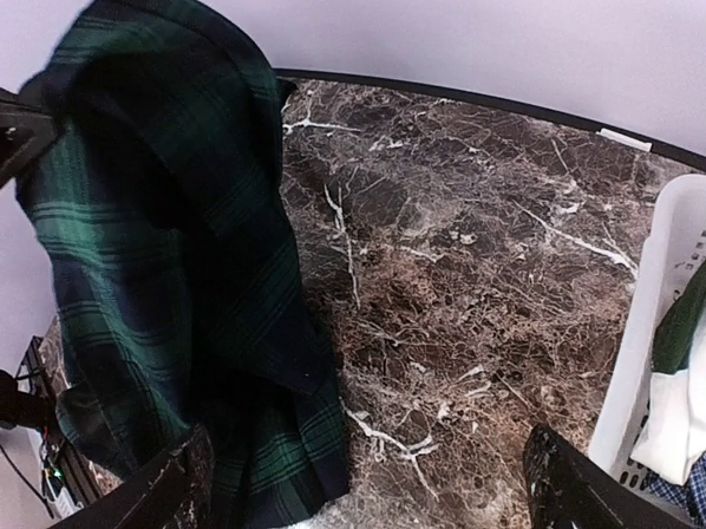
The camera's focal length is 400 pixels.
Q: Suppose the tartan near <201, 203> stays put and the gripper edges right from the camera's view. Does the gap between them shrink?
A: no
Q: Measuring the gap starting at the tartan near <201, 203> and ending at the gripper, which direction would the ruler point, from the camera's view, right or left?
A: right
